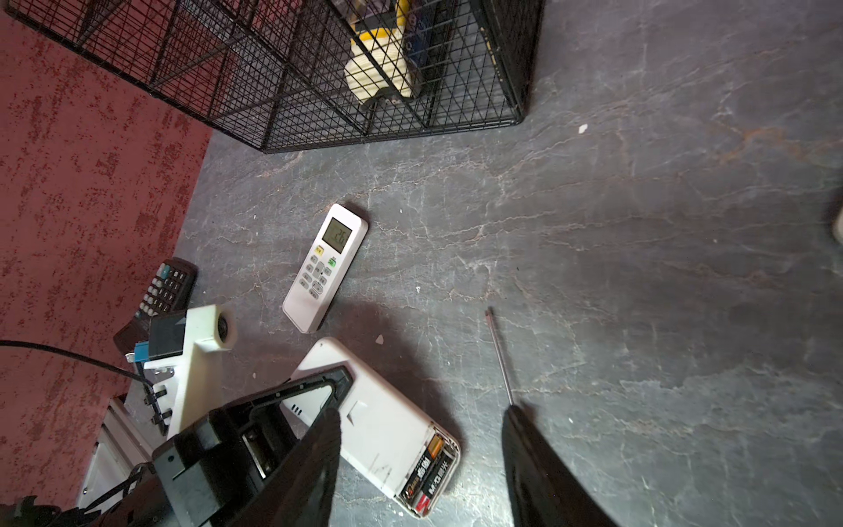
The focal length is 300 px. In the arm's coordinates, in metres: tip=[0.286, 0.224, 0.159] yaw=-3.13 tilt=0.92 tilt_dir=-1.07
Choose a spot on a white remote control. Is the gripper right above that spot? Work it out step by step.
White remote control: pixel (344, 229)
Going straight down, the gripper lands at: (520, 387)
Offset right in the picture ~ -0.161 m
Offset up in the picture ~ 0.144 m
Picture right, in the arm's axes = (cos(yaw), sin(yaw)) = (cos(-3.13), sin(-3.13)) = (-1.000, -0.012)
Picture up, in the arm's axes = (-sin(yaw), cos(yaw)) = (0.012, -1.000)
Move = offset right * picture right + offset up * picture up = -0.161 * (-1.000, -0.012) + 0.144 * (0.012, -1.000) = (0.163, -0.142) m
New position = tip + move = (0.286, 0.224) + (0.163, -0.142) = (0.449, 0.082) m
Length of the move = sqrt(0.163**2 + (-0.142)**2) = 0.216 m
Lined up (within 0.02 m)? 0.216 >= 0.02, so no
